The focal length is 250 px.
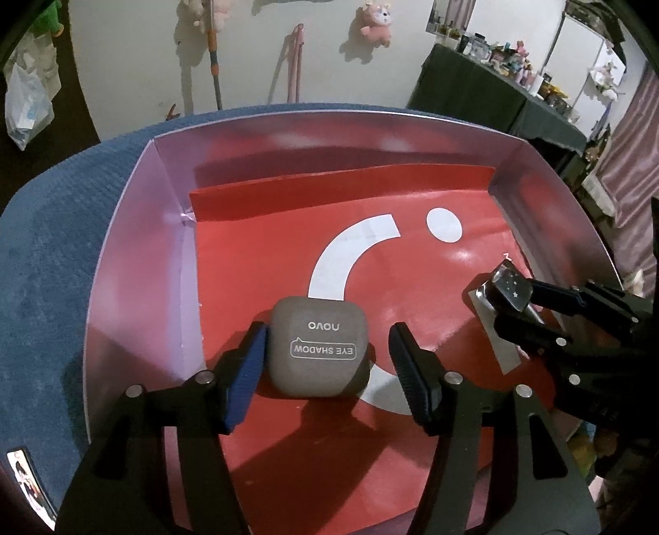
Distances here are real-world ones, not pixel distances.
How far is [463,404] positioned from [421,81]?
5.471ft

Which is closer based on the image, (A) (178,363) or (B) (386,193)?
(A) (178,363)

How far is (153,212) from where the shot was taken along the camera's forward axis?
0.372ft

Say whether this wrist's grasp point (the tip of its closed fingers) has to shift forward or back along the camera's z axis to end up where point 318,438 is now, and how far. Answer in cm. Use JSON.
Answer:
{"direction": "back", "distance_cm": 2.6}

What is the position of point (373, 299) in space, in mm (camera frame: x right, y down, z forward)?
(28, 22, 149)

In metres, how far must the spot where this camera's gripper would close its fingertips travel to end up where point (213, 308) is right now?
0.065

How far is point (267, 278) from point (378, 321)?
6.9cm

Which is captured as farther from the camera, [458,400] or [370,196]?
[370,196]

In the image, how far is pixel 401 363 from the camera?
0.097 meters

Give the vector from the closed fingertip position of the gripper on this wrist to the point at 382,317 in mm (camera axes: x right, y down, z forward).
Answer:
(33, -3, 14)

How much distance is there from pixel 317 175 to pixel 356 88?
53.41 inches

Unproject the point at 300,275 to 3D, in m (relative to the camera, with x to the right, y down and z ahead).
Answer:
(-0.016, 0.007, 0.151)

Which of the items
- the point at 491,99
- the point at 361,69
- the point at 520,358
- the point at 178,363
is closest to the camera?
the point at 178,363

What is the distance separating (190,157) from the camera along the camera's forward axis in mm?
131

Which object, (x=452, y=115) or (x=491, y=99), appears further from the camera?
(x=452, y=115)

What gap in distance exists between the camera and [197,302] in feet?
0.440

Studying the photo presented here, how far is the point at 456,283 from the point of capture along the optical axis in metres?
0.163

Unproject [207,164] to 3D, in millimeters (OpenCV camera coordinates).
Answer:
(-76, -62, 140)

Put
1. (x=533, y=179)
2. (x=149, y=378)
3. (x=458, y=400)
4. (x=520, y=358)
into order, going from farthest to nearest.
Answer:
(x=533, y=179) → (x=520, y=358) → (x=149, y=378) → (x=458, y=400)

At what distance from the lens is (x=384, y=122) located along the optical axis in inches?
5.88

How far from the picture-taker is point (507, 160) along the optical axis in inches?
7.77

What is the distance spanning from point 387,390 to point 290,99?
1.353 meters

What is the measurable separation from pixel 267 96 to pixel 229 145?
4.025 ft

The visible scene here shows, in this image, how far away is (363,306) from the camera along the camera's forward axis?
0.146 meters

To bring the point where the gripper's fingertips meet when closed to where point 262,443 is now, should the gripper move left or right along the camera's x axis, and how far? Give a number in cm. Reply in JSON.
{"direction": "left", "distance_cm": 3.2}

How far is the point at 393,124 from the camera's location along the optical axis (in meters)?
0.152

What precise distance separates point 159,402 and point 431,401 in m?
0.087
